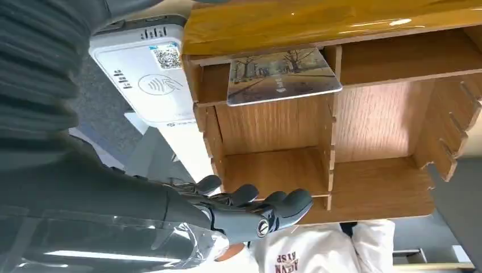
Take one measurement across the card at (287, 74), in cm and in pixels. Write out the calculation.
True size ≈ 5.3 cm
Edges: (228, 83), (331, 68)
Apparent size = √((331 - 228)² + (83 - 68)²) = 104 px
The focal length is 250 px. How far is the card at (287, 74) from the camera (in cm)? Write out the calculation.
Distance from the camera = focal length · true size / apparent size = 250 · 5.3 / 104 = 12.7 cm
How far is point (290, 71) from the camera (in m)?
0.13
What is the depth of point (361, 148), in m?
0.25
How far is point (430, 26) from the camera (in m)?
0.14
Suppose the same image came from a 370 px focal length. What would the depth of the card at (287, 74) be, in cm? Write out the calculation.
Distance from the camera = focal length · true size / apparent size = 370 · 5.3 / 104 = 18.9 cm
